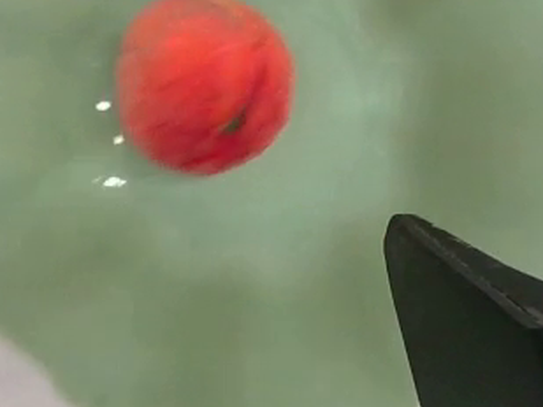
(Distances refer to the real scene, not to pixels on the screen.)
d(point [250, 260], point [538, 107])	12.4 cm
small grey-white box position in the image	Not in view
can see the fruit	Yes
